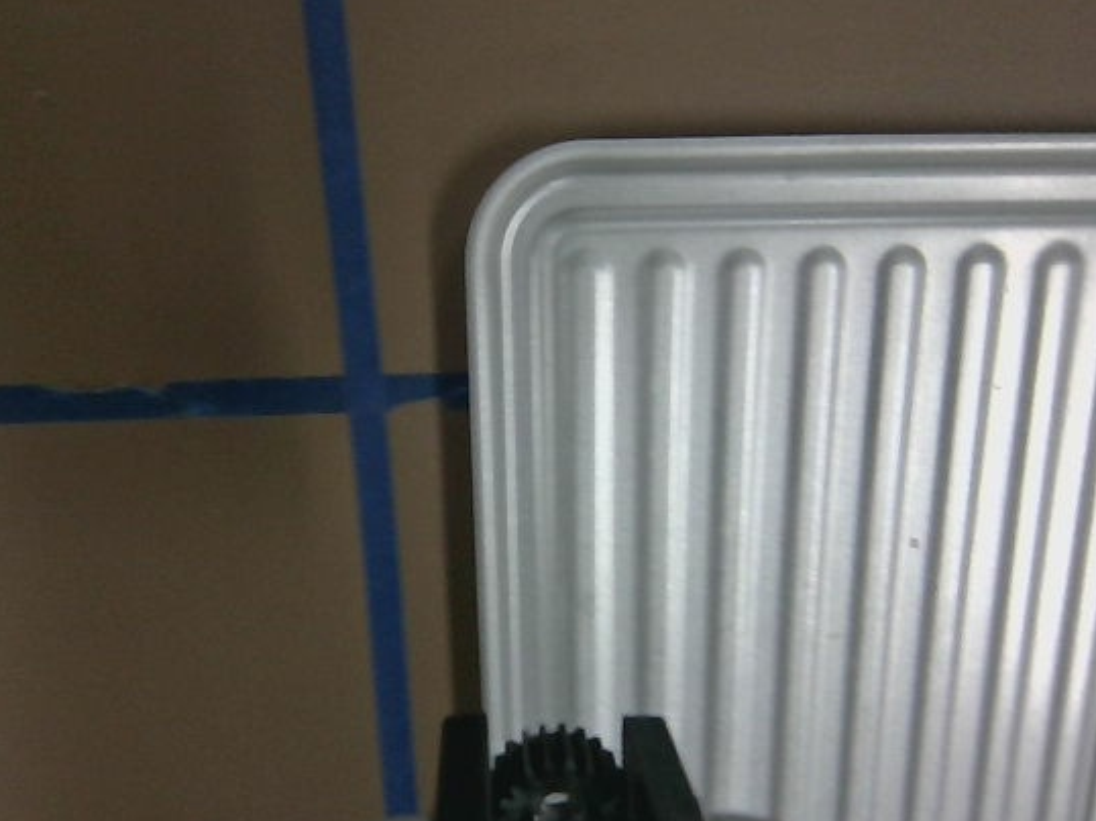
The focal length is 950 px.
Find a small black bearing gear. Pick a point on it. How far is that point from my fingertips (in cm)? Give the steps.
Where the fingertips would meet: pixel (554, 777), depth ≈ 16.0 cm
Small black bearing gear: pixel (559, 783), depth ≈ 14.5 cm
Ahead = object depth − fingertip depth = 14.5 − 16.0 = -1.5 cm
Right of the fingertips ≈ 0.0 cm
Down from the fingertips ≈ -0.5 cm
Total distance = √(ahead² + right² + down²) = √((-1.5)² + 0.0² + (-0.5)²) = 1.6 cm
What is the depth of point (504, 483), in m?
0.26
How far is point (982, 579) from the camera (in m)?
0.27
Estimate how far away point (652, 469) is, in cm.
26.2
